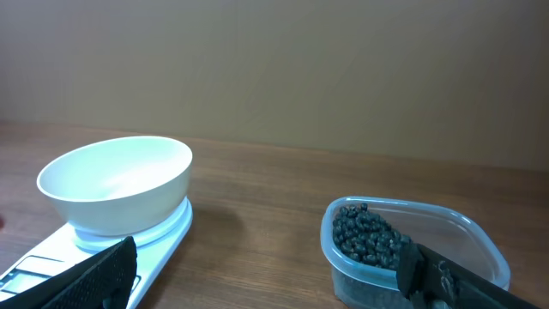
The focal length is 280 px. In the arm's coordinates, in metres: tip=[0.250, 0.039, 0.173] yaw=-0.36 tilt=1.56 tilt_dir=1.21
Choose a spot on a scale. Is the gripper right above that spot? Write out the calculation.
Scale: at (71, 245)
Where the gripper would land: below the image
Gap right in the image ~ -0.229 m
Gap up in the image ~ 0.169 m
Image right, in the arm's axes = (cos(yaw), sin(yaw)) = (cos(-0.36), sin(-0.36)) = (0.936, -0.352)
Image up, in the arm's axes = (-sin(yaw), cos(yaw)) = (0.352, 0.936)
Move = gap right * image right + gap up * image up = -0.229 * (0.936, -0.352) + 0.169 * (0.352, 0.936) = (-0.155, 0.239) m
Target = tip + move = (0.250, 0.039) + (-0.155, 0.239) = (0.095, 0.278) m
Length of the move = sqrt((-0.155)**2 + 0.239**2) = 0.285 m
Lined up (within 0.02 m)? 0.285 >= 0.02, so no
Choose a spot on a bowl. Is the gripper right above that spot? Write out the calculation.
Bowl: at (113, 184)
Where the gripper would land: below the image
Gap right in the image ~ -0.223 m
Gap up in the image ~ 0.261 m
Image right, in the arm's axes = (cos(yaw), sin(yaw)) = (cos(-0.36), sin(-0.36)) = (0.936, -0.352)
Image up, in the arm's axes = (-sin(yaw), cos(yaw)) = (0.352, 0.936)
Move = gap right * image right + gap up * image up = -0.223 * (0.936, -0.352) + 0.261 * (0.352, 0.936) = (-0.117, 0.323) m
Target = tip + move = (0.250, 0.039) + (-0.117, 0.323) = (0.133, 0.362) m
Length of the move = sqrt((-0.117)**2 + 0.323**2) = 0.344 m
Lined up (within 0.02 m)? 0.344 >= 0.02, so no
